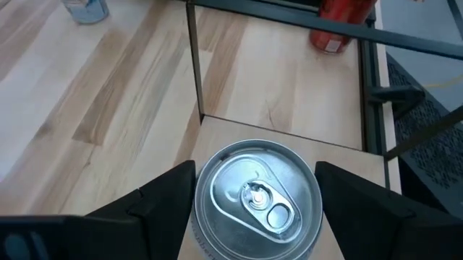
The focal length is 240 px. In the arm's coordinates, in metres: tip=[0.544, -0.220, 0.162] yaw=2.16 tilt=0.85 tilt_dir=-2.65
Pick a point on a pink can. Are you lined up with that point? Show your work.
Pink can: pixel (255, 201)
Where the gripper would land, going straight down: (256, 170)
Gap right in the picture ≈ -0.002 m
Gap up in the picture ≈ -0.014 m
Picture right, in the arm's axes = (cos(yaw), sin(yaw)) = (cos(2.16), sin(2.16)) = (-0.556, 0.831)
Picture up, in the arm's axes = (-sin(yaw), cos(yaw)) = (-0.831, -0.556)
Move = gap right × picture right + gap up × picture up = -0.002 × (-0.556, 0.831) + (-0.014) × (-0.831, -0.556) = (0.013, 0.006) m
Target = tip + move = (0.544, -0.220) + (0.013, 0.006) = (0.557, -0.214) m
Distance to move = √(0.013² + 0.006²) = 0.014 m
Lined up (within 0.02 m)? 0.014 < 0.02, so yes
